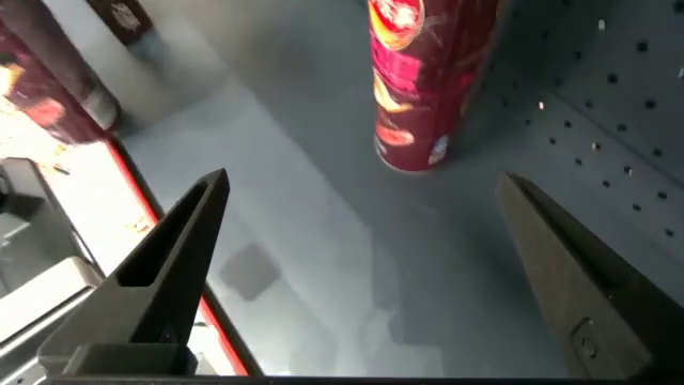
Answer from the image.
camera depth of point (425,62) - 18.9 cm
camera depth of point (282,279) - 28.6 cm
camera depth of point (594,338) - 7.5 cm
camera depth of point (639,175) - 24.2 cm
camera depth of point (201,125) - 34.9 cm
camera depth of point (335,356) - 26.1 cm
point (497,73) distance from viewpoint - 28.8 cm
